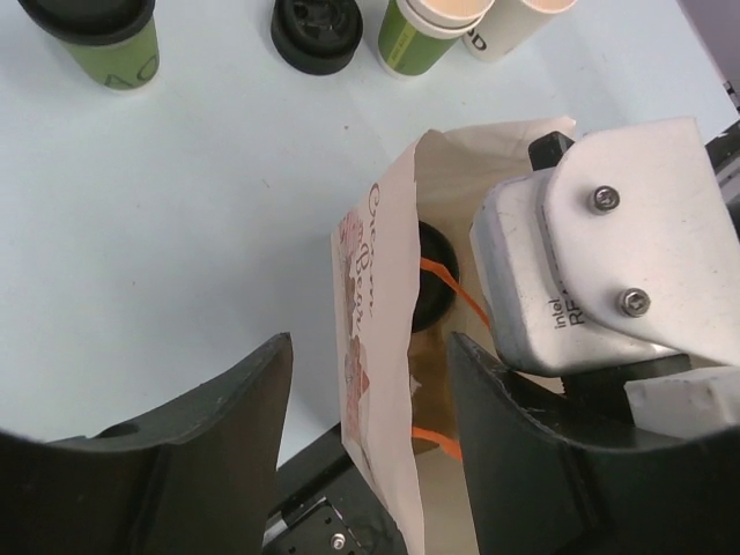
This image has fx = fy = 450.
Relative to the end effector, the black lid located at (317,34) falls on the left.
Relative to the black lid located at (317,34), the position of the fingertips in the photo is lower.
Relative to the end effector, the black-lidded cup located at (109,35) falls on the left.
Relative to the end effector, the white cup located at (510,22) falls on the right.
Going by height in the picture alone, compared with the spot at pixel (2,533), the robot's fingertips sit higher.
